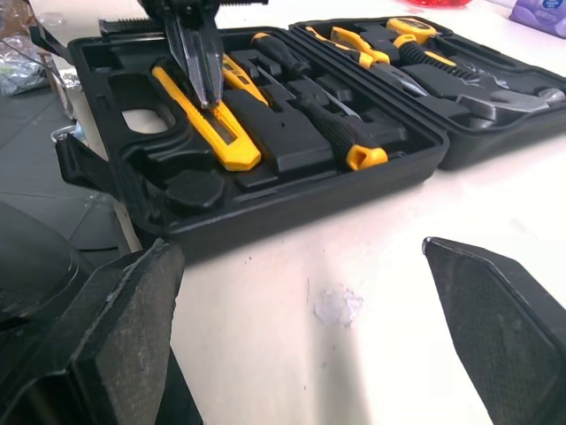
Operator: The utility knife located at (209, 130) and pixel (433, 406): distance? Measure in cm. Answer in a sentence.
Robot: The actual distance between the utility knife located at (209, 130) and pixel (433, 406) is close to 17.4 centimetres.
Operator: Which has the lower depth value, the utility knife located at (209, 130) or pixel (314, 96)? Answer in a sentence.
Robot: Weighing the utility knife located at (209, 130) against pixel (314, 96) for camera distance, the nearer is the utility knife located at (209, 130).
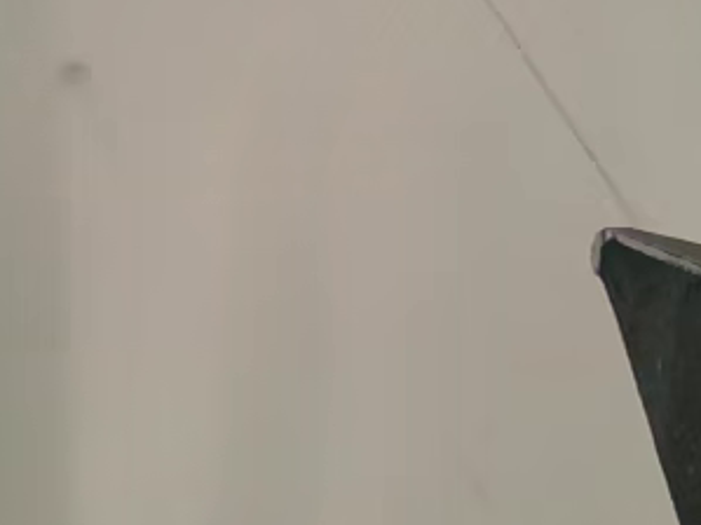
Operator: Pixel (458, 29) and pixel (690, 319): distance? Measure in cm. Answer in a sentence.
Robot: The actual distance between pixel (458, 29) and pixel (690, 319) is close to 22.2 centimetres.
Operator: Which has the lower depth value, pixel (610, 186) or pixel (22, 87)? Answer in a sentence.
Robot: Weighing pixel (610, 186) against pixel (22, 87) for camera distance, the nearer is pixel (22, 87).
